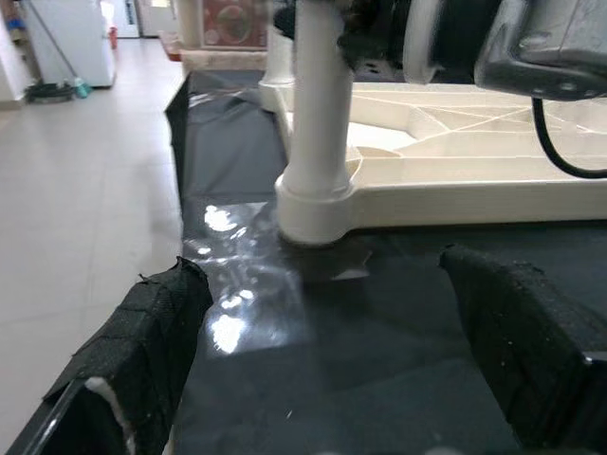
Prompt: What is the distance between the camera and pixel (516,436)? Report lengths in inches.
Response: I'd estimate 2.9 in.

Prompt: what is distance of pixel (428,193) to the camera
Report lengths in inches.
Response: About 11.0 in from the camera.

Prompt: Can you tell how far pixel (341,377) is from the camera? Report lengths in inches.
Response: Close to 7.1 in.

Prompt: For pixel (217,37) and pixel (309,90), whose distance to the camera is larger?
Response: It would be pixel (217,37).

